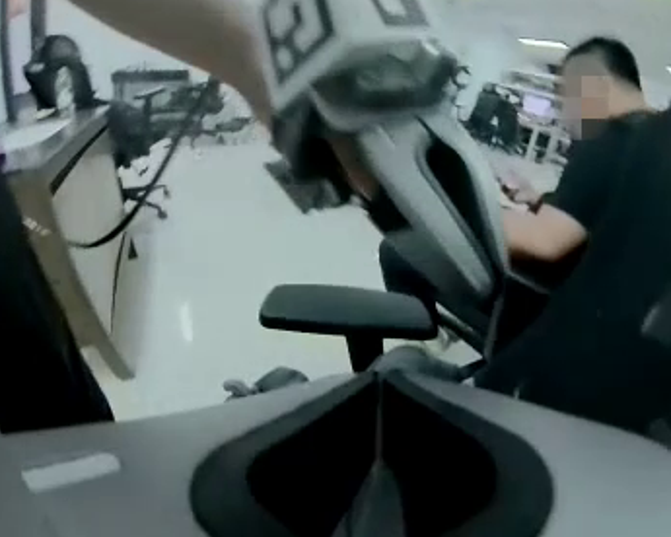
the spot at pixel [617, 65]/the spot at pixel [446, 234] closer to camera: the spot at pixel [446, 234]
the spot at pixel [563, 255] camera range: 18.3 inches
lens-to-spot at pixel [555, 214] distance: 18.5 inches
nearest to cam (the spot at pixel [590, 51]|the spot at pixel [360, 10]): the spot at pixel [360, 10]
the spot at pixel [535, 240] z distance from camera: 19.0 inches
